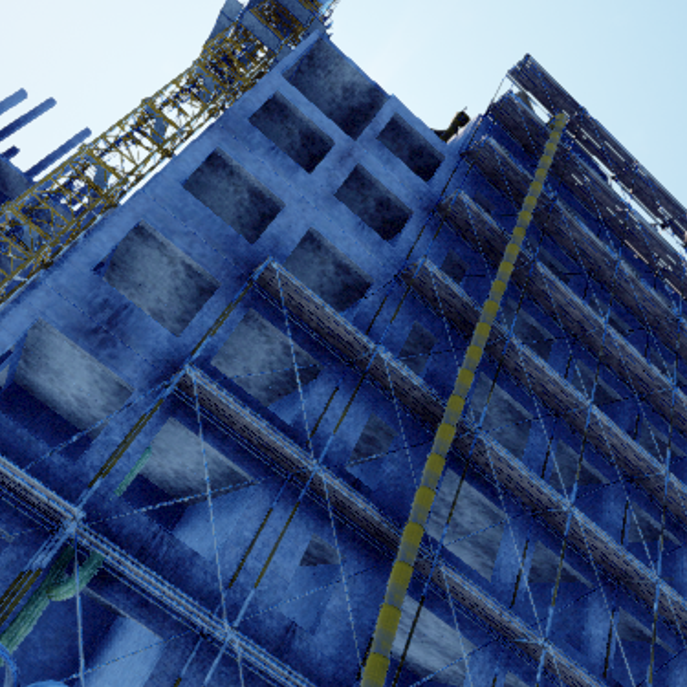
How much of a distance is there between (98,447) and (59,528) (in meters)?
1.90

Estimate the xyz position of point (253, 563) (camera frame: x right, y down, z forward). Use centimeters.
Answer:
(-223, 530, 1498)

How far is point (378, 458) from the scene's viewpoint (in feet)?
71.7

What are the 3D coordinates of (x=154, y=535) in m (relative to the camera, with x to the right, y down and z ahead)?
(-4.38, 4.36, 13.96)

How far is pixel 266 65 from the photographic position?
3918cm

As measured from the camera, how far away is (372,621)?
1619cm

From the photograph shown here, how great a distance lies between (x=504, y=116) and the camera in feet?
88.2

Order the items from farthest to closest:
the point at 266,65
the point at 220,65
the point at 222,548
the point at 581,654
the point at 266,65, the point at 220,65, the point at 581,654, the point at 222,548

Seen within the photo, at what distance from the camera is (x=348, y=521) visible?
16.4 m

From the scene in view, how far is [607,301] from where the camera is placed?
27185 millimetres

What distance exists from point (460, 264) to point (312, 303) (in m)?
8.63

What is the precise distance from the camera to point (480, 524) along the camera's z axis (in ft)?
72.9

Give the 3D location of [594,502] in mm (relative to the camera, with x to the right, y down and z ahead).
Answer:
(9666, 6002, 23804)

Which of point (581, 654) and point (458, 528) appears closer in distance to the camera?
point (581, 654)

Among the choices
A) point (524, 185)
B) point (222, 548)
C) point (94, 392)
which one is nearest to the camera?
point (222, 548)

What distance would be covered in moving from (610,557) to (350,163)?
52.7 feet

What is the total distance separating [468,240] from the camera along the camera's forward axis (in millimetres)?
23051

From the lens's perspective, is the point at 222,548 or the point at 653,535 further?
the point at 653,535

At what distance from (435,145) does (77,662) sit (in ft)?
74.5

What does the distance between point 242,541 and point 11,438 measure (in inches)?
232

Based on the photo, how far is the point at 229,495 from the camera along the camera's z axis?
18.7 m

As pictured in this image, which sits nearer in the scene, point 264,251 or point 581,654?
point 264,251

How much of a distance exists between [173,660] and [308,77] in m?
22.0
